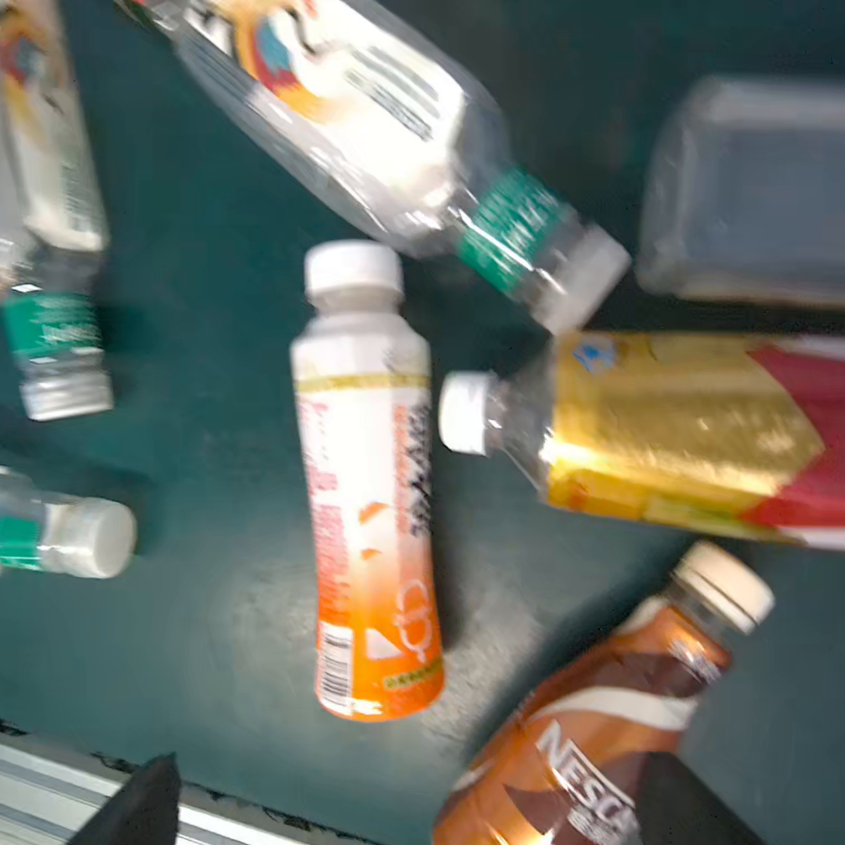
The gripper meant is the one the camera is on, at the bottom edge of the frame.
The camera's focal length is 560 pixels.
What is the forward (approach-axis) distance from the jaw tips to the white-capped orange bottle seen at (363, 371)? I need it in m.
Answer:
0.153 metres
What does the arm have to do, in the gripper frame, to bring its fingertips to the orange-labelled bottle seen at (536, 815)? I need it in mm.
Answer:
right 54 millimetres / down 119 millimetres / forward 72 millimetres
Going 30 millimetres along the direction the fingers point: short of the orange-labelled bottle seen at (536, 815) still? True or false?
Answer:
true
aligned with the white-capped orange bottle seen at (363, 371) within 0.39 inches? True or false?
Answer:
false
